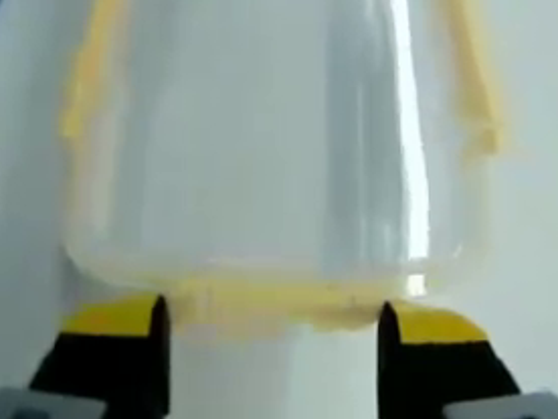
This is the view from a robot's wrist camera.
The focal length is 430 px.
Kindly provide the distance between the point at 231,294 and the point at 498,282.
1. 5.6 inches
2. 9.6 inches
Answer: 1.
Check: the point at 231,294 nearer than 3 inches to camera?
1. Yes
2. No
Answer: 2.
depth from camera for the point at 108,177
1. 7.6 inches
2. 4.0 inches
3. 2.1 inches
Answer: 1.
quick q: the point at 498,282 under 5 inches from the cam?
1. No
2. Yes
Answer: 1.
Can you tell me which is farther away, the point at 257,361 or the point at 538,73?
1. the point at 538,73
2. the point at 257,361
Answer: 1.
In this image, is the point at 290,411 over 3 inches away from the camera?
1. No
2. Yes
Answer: 2.
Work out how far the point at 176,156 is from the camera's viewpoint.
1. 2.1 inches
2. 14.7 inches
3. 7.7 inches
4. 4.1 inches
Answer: 3.
